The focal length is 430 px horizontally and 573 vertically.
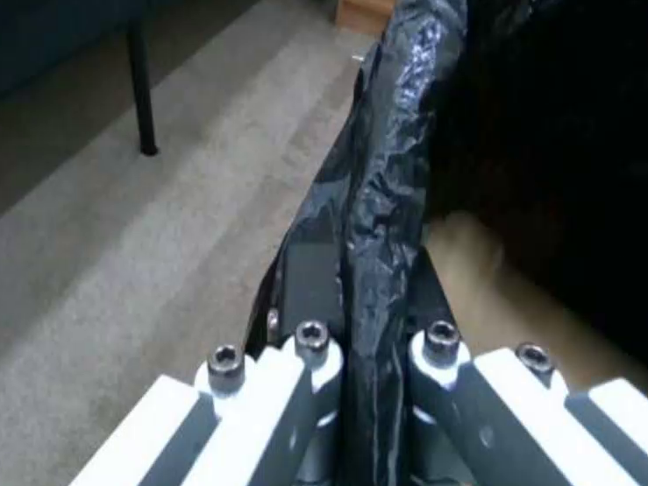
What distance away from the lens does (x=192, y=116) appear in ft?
2.623

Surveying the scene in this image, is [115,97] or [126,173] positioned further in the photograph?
[115,97]

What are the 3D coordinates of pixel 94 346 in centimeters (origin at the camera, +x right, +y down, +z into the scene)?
(-27.1, 9.1, 49.8)

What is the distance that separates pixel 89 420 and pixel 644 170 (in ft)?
1.626

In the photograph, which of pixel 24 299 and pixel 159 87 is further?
pixel 159 87

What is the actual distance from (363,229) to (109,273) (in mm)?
541

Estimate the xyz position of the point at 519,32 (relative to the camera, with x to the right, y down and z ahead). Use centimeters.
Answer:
(7.0, -5.7, 15.5)

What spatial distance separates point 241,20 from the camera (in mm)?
1073

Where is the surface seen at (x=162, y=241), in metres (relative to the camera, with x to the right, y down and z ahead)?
(-0.231, -0.002, 0.607)

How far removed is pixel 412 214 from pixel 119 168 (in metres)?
0.677

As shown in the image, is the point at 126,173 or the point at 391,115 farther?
the point at 126,173

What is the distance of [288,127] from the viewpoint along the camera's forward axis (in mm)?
823

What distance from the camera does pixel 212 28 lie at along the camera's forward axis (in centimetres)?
102.2

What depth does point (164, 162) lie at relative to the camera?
708 millimetres

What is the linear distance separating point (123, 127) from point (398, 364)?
768 millimetres

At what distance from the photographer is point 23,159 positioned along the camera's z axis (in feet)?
2.161

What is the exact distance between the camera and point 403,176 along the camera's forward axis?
0.111 m

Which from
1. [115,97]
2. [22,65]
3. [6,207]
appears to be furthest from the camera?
[115,97]

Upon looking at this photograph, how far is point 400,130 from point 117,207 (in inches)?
24.23

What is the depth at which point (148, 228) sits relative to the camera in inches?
24.37

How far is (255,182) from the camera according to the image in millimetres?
714

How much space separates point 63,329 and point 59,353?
0.083ft

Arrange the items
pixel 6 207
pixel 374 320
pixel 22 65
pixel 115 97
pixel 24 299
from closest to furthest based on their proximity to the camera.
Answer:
pixel 374 320
pixel 22 65
pixel 24 299
pixel 6 207
pixel 115 97
